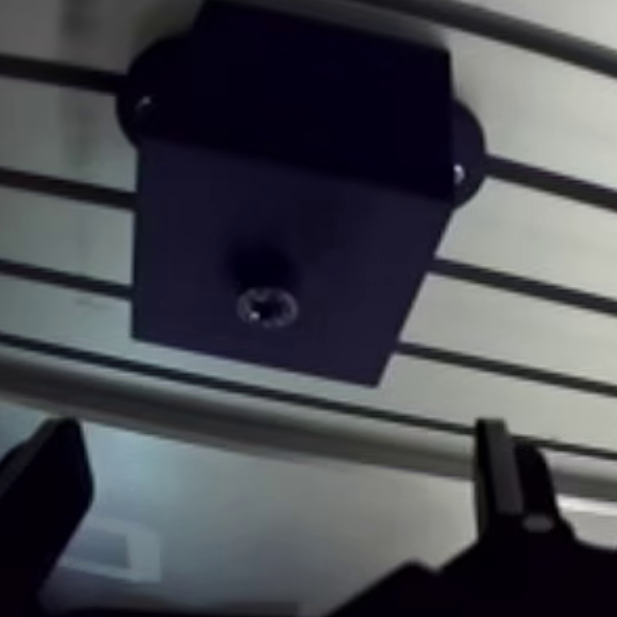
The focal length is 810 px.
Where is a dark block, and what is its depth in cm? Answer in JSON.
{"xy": [292, 126], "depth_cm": 18.4}
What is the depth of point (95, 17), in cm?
21.4
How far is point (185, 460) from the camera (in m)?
0.383
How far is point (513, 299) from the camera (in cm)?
30.9
